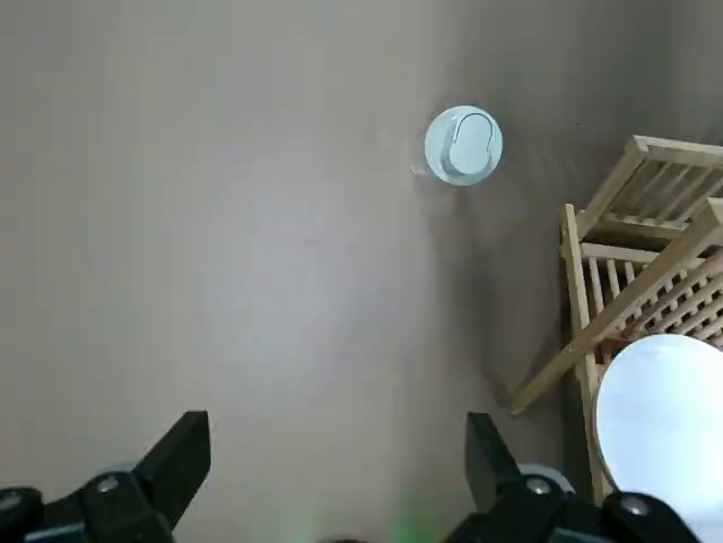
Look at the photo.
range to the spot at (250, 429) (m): 0.65
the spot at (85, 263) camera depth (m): 0.61
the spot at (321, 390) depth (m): 0.64
